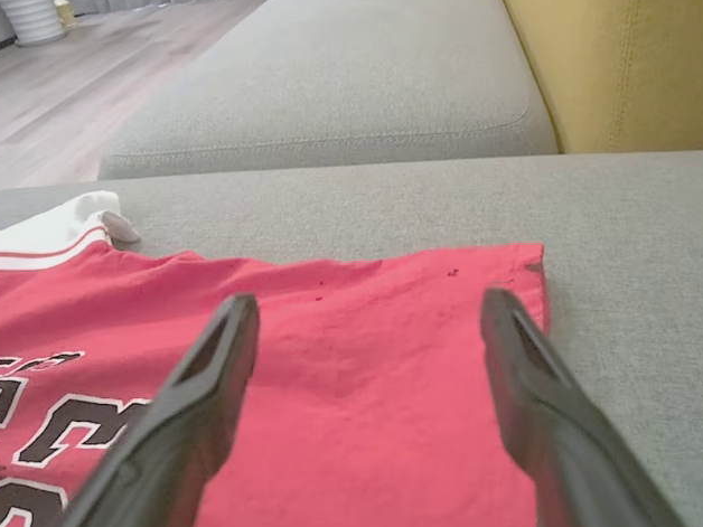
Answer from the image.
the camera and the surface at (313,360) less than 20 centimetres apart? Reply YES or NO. NO
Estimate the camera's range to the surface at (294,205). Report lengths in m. 0.398 metres
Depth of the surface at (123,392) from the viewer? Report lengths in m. 0.257 metres
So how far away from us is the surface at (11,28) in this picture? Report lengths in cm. 323.7 centimetres
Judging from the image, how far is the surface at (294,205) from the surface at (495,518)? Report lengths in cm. 26.9 centimetres
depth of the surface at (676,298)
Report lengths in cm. 26.8 centimetres
